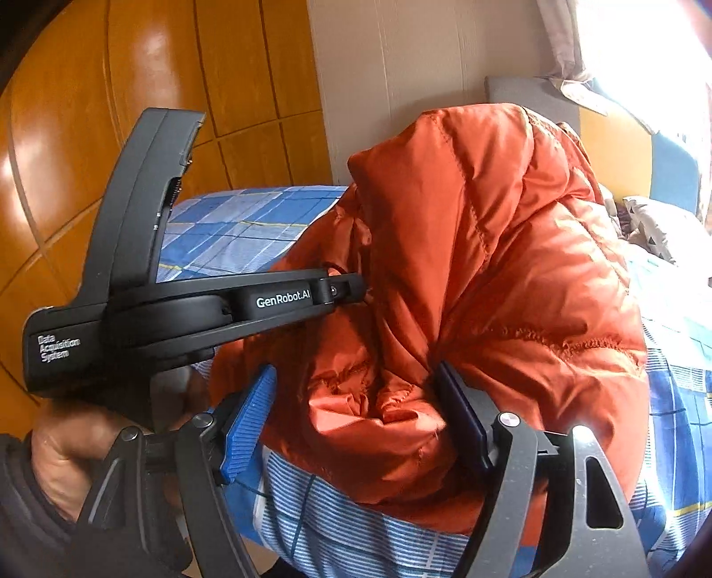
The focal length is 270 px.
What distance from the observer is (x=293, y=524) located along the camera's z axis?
132mm

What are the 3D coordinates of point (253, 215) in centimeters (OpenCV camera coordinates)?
(-21.1, -16.8, 51.6)

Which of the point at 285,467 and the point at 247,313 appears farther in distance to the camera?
the point at 285,467

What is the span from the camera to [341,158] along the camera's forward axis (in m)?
1.529

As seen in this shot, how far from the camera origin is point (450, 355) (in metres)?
0.116

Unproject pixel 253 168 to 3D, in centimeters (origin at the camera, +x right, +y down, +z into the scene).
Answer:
(-46.3, -58.2, 107.4)

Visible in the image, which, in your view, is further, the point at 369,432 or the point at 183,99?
the point at 183,99

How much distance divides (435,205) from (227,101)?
119.0 centimetres

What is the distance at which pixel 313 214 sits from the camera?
1.536 feet

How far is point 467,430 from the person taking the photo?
0.077 metres

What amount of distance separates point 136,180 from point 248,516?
0.672ft

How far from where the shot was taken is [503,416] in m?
0.073

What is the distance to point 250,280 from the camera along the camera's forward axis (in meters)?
0.074

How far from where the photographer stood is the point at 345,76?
3.836 feet

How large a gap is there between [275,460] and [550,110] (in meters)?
1.209

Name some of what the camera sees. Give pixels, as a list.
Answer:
- patterned pillow (658, 226)
- jacket (489, 266)
